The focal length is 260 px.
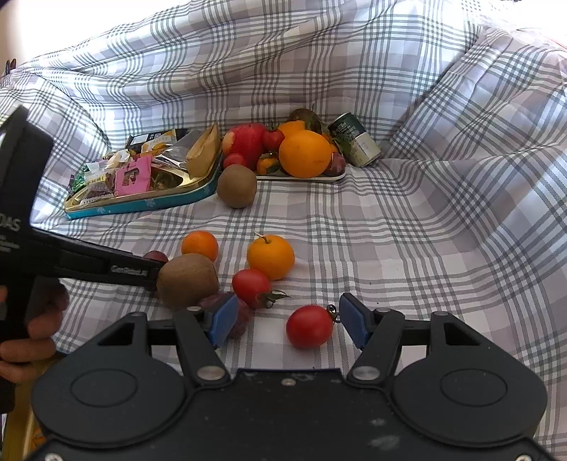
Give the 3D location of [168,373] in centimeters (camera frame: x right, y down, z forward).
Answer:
(-2.9, 3.4, 5.2)

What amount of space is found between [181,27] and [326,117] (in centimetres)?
31.4

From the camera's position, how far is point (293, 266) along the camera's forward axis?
266 millimetres

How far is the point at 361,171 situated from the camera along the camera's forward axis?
0.409 meters

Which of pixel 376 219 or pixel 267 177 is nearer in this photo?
pixel 376 219

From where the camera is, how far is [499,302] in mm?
197

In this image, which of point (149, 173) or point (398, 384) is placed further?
point (149, 173)

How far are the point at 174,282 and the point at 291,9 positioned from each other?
0.448 m

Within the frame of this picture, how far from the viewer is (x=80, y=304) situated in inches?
9.00

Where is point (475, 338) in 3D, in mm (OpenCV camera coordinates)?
(58, 33, 63)

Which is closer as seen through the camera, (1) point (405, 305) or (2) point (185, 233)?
(1) point (405, 305)

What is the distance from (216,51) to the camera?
0.380 metres

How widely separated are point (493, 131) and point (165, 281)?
0.377 meters

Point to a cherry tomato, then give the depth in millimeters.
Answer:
(309, 326), 192 millimeters

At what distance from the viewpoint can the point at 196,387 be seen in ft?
0.168

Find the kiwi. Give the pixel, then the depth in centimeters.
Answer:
(187,280), 20.9 centimeters

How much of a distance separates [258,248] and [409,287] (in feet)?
0.498

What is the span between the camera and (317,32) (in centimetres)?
33.3

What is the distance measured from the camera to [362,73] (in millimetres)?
380
